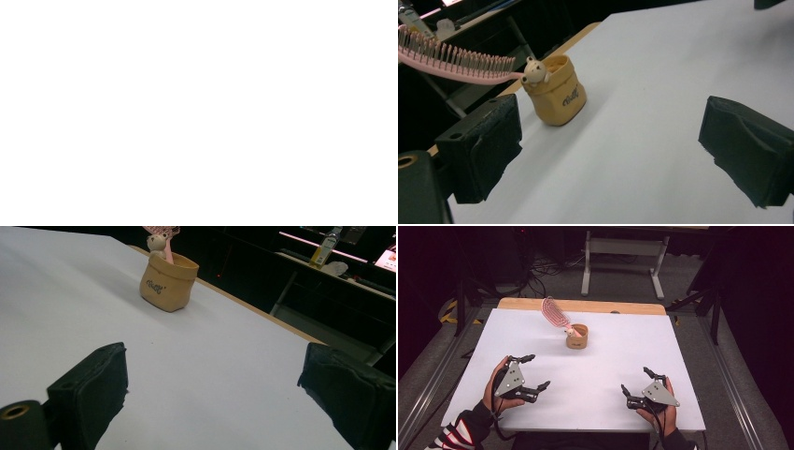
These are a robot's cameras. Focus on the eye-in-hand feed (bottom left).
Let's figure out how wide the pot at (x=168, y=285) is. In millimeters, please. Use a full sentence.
The span of the pot at (x=168, y=285) from edge to edge is 74 millimeters.
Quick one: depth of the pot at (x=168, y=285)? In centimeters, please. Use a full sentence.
In camera coordinates, the pot at (x=168, y=285) has a depth of 30.5 centimeters.
